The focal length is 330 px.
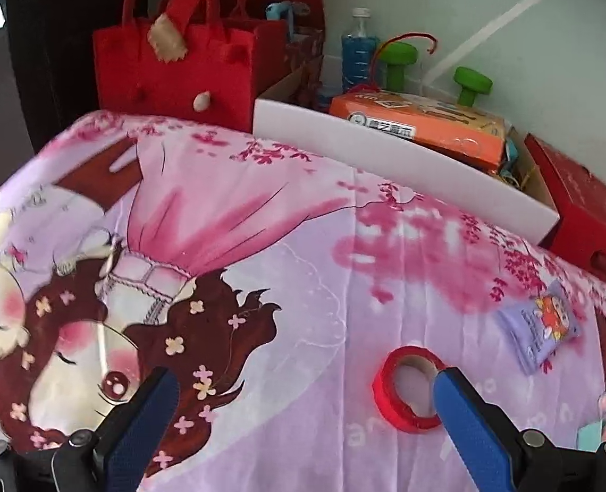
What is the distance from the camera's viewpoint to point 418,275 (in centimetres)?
26.2

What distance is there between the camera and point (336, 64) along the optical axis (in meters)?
0.576

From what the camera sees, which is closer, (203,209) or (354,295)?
(354,295)

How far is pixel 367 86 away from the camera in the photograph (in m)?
0.480

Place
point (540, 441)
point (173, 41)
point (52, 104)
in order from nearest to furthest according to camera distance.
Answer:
point (540, 441)
point (173, 41)
point (52, 104)

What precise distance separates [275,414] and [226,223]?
0.156m

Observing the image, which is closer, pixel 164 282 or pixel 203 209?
pixel 164 282

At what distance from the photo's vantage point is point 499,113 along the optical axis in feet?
1.770

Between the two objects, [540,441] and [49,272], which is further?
[49,272]

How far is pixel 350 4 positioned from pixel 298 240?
0.517m

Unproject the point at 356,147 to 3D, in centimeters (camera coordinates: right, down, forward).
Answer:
(6.2, -11.6, 36.8)

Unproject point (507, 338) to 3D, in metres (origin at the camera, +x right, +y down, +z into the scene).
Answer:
(0.177, 0.075, 0.233)

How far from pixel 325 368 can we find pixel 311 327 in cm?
3.1

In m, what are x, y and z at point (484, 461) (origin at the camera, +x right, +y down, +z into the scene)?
(0.050, 0.057, 0.064)

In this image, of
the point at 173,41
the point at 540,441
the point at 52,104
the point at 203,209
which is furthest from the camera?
the point at 52,104

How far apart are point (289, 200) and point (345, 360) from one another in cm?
15.6

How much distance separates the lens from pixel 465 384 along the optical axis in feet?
0.301

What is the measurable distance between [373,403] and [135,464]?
0.154 metres

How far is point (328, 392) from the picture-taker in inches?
7.25

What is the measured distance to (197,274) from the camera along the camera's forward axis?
0.228m

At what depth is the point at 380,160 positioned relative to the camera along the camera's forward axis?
0.366m

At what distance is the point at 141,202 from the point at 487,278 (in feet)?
1.073

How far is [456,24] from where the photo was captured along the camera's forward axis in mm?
457
